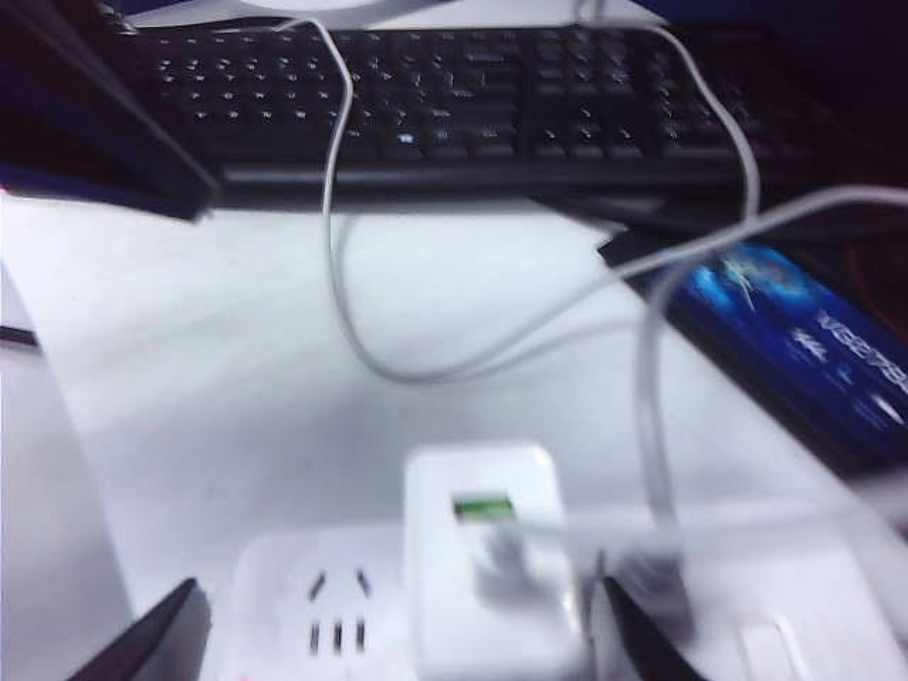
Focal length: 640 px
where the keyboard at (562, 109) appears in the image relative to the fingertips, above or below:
Above.
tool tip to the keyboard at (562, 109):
300 millimetres.
